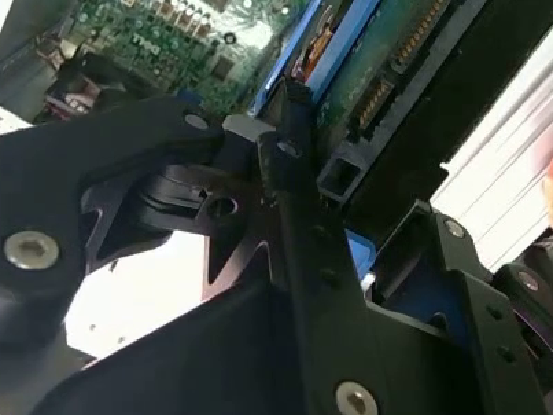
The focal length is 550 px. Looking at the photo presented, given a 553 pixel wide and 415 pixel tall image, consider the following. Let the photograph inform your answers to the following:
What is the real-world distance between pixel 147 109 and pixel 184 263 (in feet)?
1.854

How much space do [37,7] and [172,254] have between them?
1.088 ft

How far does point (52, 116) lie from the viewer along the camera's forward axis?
1.250 feet

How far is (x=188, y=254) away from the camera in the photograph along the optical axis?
0.652 metres

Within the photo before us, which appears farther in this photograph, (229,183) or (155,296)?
(155,296)

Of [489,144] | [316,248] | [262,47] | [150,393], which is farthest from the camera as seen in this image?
[489,144]

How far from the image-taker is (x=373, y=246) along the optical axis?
0.438 feet

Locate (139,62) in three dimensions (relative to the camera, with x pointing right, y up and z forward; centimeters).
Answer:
(-12.7, 13.4, 50.1)

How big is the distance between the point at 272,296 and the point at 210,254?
29mm

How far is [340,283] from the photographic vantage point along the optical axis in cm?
8.2

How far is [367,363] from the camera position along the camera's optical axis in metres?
0.070

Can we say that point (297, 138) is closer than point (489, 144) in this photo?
Yes

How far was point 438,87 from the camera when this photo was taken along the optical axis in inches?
4.47

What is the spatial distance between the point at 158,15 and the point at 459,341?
452 millimetres

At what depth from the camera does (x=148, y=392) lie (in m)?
0.064

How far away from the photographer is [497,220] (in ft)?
2.002

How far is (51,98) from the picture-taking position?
0.373 meters

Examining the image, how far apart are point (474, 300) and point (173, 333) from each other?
5.2 centimetres

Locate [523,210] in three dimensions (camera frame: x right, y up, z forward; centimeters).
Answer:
(27.9, -0.4, 60.1)

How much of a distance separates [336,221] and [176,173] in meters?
0.032

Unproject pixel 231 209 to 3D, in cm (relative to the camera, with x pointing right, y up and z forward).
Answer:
(-0.9, 0.0, 11.1)

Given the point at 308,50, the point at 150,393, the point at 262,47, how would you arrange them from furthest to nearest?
the point at 262,47 > the point at 308,50 > the point at 150,393

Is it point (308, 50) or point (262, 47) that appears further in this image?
point (262, 47)
